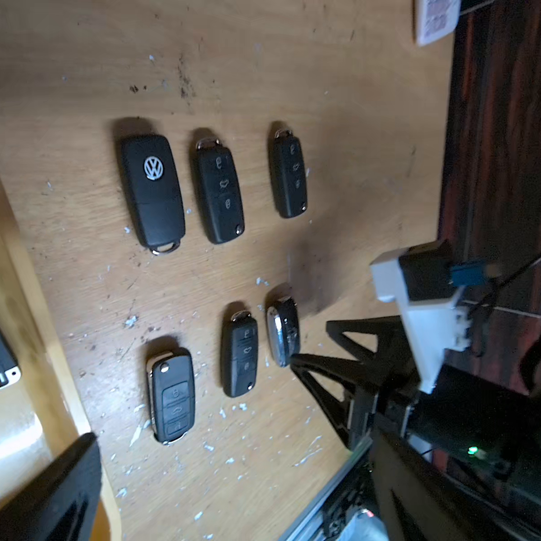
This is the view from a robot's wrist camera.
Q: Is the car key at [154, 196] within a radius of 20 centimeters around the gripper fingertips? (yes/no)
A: yes
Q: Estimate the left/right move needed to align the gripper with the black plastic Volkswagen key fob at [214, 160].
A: Roughly 1.3 centimeters left.
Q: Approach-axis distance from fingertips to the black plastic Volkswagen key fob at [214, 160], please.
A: About 16.3 centimeters.
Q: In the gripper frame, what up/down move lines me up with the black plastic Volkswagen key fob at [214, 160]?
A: It's 5.8 centimeters up.
